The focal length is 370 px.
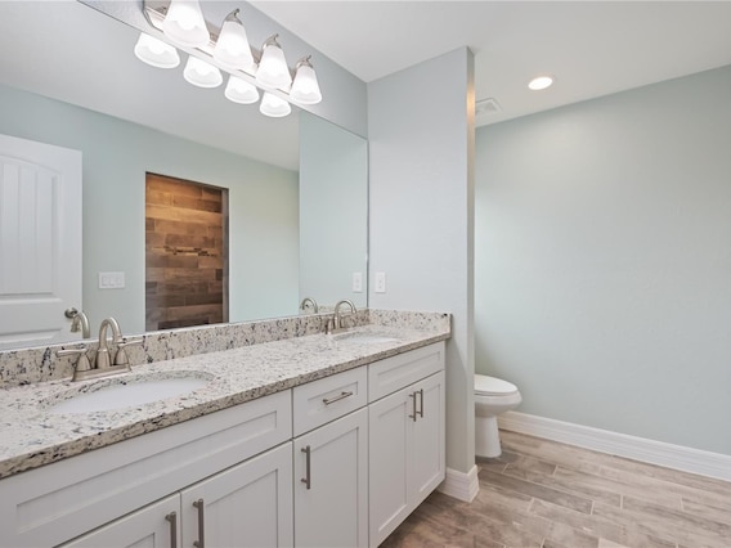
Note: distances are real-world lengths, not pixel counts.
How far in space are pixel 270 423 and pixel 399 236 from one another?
1347 mm

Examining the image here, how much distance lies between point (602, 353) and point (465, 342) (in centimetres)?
116

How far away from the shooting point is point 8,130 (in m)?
1.04

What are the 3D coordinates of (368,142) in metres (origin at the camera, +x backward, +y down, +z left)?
(-2.26, -0.81, -0.02)

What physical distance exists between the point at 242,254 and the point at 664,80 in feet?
8.72

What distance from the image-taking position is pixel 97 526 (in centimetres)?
72

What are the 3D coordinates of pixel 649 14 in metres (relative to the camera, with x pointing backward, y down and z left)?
(-1.65, -1.18, -1.29)

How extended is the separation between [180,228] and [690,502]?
275 centimetres

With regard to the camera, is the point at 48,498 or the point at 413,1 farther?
the point at 413,1

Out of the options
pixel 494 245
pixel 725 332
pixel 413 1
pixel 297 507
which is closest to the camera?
pixel 297 507

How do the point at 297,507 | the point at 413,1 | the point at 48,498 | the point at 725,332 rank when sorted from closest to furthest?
the point at 48,498
the point at 297,507
the point at 413,1
the point at 725,332

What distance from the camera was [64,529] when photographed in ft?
2.23

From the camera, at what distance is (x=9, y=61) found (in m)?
1.05

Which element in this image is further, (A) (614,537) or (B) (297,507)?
(A) (614,537)

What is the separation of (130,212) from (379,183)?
133cm

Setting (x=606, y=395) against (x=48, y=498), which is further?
(x=606, y=395)

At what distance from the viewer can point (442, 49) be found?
76.0 inches

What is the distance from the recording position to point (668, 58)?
1981mm

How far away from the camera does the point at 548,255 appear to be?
8.51 ft

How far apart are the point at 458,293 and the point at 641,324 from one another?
4.30 feet

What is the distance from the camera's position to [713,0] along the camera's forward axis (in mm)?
1553

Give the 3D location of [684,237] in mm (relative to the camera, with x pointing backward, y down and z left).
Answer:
(-2159, -218, -1897)

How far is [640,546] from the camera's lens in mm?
1546
